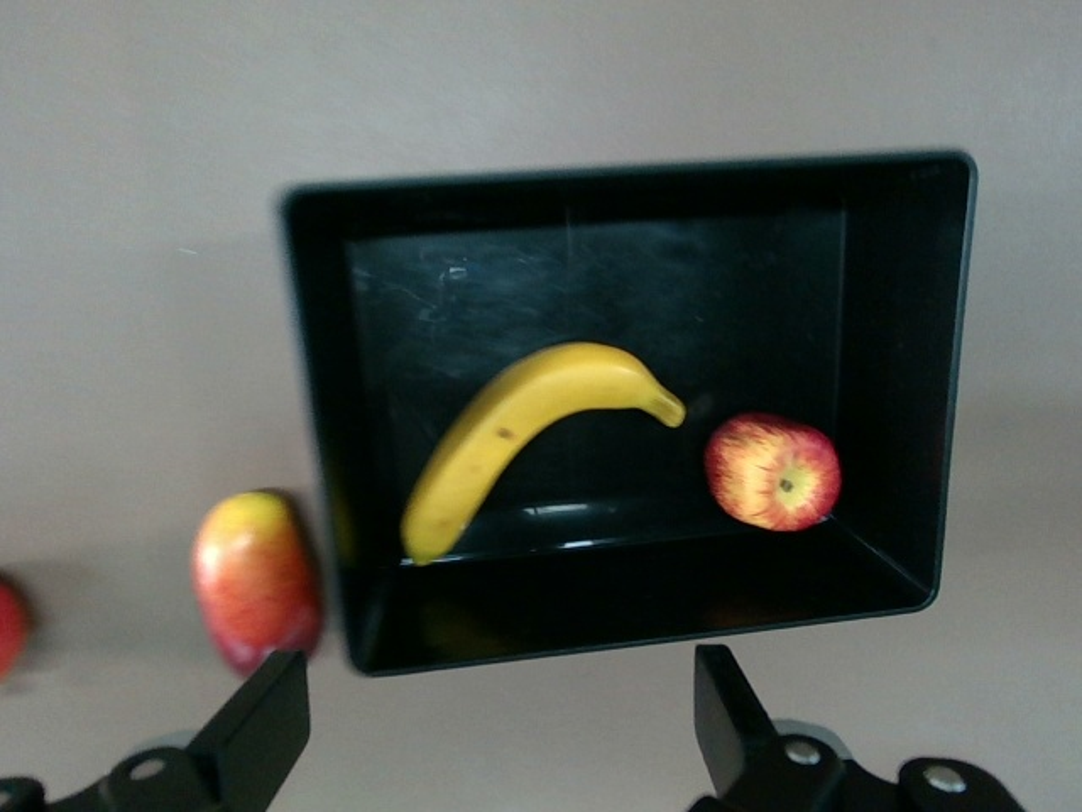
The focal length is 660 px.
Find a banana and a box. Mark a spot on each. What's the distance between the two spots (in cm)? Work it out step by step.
Banana: pixel (565, 379), depth ≈ 37.8 cm
Box: pixel (790, 288), depth ≈ 41.3 cm
Difference across the image ≈ 15.5 cm
Depth difference = 41.3 - 37.8 = 3.5 cm
Distance = √(difference across the image² + depth difference²) = √(15.5² + 3.5²) = 15.9 cm
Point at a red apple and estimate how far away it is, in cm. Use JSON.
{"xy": [12, 601], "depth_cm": 38.8}
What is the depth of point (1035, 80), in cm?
39.6
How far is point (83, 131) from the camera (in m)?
0.352
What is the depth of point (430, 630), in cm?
36.2
